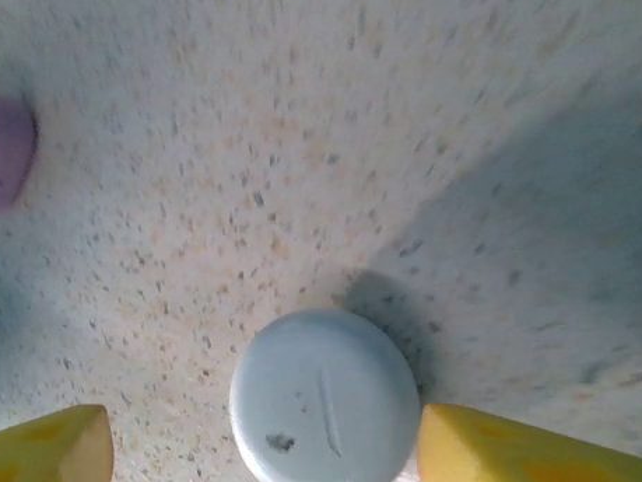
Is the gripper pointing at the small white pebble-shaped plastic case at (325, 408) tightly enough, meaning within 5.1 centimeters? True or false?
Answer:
true
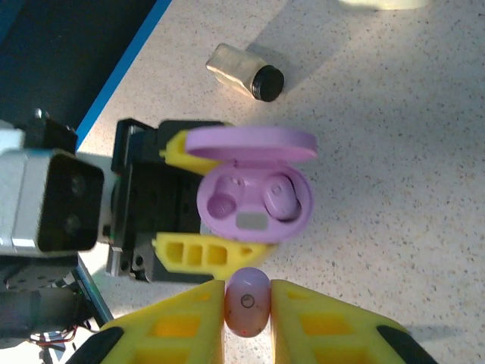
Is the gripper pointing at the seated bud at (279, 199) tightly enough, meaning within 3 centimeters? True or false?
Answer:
true
